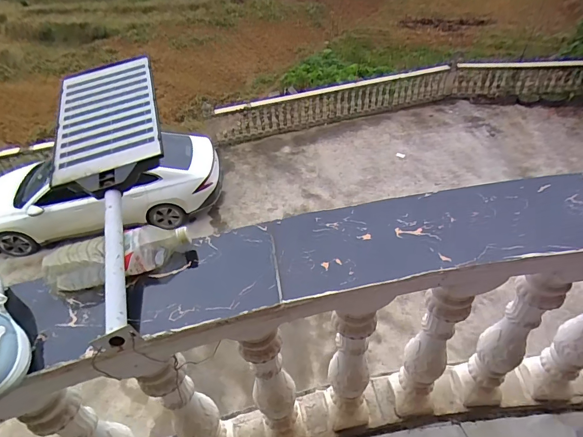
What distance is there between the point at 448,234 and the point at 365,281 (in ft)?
0.598

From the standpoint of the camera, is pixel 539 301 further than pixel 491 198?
Yes

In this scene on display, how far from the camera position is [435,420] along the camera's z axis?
1.120 m

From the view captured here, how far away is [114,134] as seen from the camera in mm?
729

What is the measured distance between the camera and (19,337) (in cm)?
51.4

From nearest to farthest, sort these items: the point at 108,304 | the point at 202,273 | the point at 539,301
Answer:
the point at 108,304, the point at 202,273, the point at 539,301

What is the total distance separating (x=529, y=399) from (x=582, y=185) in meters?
0.804

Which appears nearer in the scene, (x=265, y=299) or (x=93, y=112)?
(x=265, y=299)

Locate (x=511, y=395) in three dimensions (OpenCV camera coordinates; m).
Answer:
(0.698, 0.564, 1.169)

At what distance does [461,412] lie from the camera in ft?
3.690

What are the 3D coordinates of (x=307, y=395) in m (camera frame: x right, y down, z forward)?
(0.051, 0.569, 1.179)

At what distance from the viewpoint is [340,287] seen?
56.0 centimetres

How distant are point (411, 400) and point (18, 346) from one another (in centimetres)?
99.8

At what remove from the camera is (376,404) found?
45.39 inches

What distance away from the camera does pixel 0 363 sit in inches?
18.30

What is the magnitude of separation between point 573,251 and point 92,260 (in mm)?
754

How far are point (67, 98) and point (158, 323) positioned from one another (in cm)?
60.0

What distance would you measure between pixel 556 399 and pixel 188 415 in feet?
3.589

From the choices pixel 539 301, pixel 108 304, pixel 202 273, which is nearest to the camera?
pixel 108 304

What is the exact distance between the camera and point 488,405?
1.123 meters

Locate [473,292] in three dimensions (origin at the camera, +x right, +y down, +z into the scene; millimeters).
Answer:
(328, 134, 665)

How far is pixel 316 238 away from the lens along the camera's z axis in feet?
2.108

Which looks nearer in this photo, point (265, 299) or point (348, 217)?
point (265, 299)
